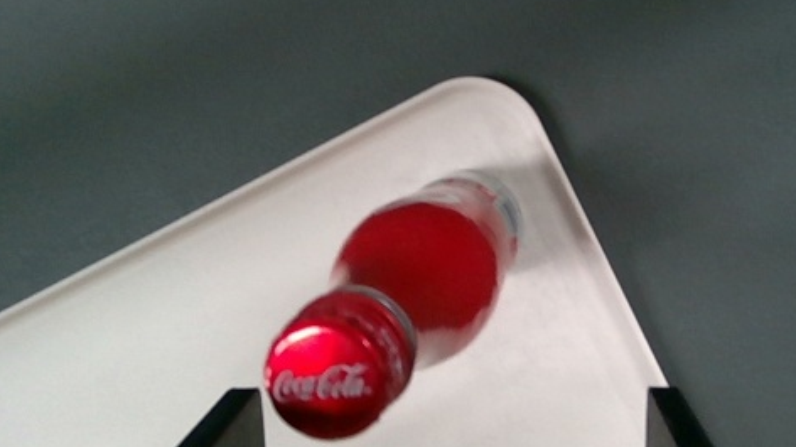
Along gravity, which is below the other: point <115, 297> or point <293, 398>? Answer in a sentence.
It's point <115, 297>.
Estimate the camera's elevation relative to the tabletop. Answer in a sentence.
It's 299 millimetres up.
